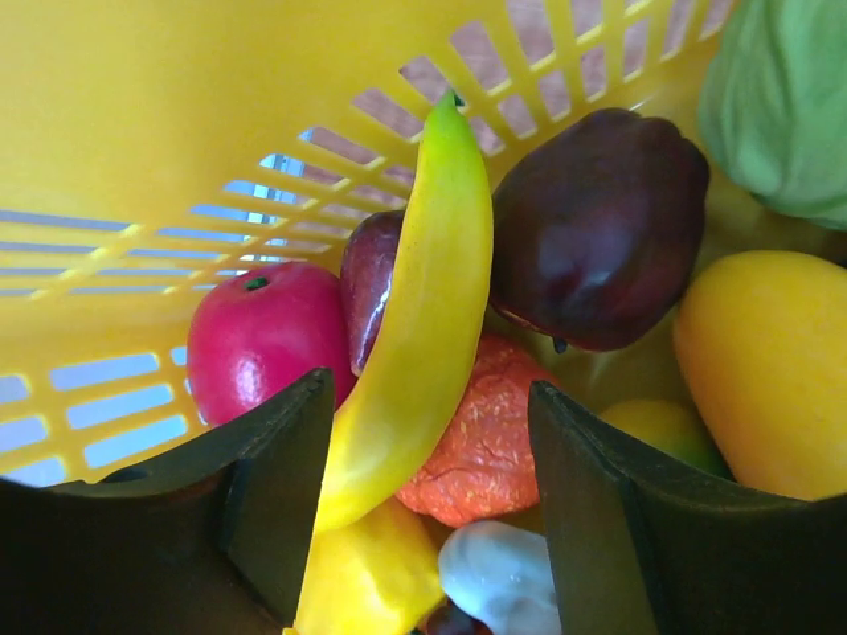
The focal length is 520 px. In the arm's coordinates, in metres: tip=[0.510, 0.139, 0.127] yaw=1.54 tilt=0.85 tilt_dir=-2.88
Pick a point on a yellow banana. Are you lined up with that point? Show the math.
Yellow banana: at (392, 420)
Going straight down, the gripper lands at: (429, 386)
Gap right in the picture ≈ -0.011 m
Gap up in the picture ≈ -0.010 m
Picture right, in the arm's axes = (cos(yaw), sin(yaw)) = (cos(1.54), sin(1.54)) = (0.031, 1.000)
Picture up, in the arm's axes = (-sin(yaw), cos(yaw)) = (-1.000, 0.031)
Move = gap right × picture right + gap up × picture up = -0.011 × (0.031, 1.000) + (-0.010) × (-1.000, 0.031) = (0.010, -0.011) m
Goal = tip + move = (0.510, 0.139) + (0.010, -0.011) = (0.520, 0.128) m
Distance to move = √(0.010² + (-0.011)²) = 0.015 m
Lined up (within 0.02 m)? 0.015 < 0.02, so yes
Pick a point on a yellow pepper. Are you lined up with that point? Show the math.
Yellow pepper: at (372, 582)
Going straight down, the gripper lands at: (429, 386)
Gap right in the picture ≈ -0.030 m
Gap up in the picture ≈ -0.083 m
Picture right, in the arm's axes = (cos(yaw), sin(yaw)) = (cos(1.54), sin(1.54)) = (0.031, 1.000)
Picture up, in the arm's axes = (-sin(yaw), cos(yaw)) = (-1.000, 0.031)
Move = gap right × picture right + gap up × picture up = -0.030 × (0.031, 1.000) + (-0.083) × (-1.000, 0.031) = (0.082, -0.033) m
Goal = tip + move = (0.510, 0.139) + (0.082, -0.033) = (0.592, 0.106) m
Distance to move = √(0.082² + (-0.033)²) = 0.088 m
Lined up (within 0.02 m)? 0.088 ≥ 0.02, so no
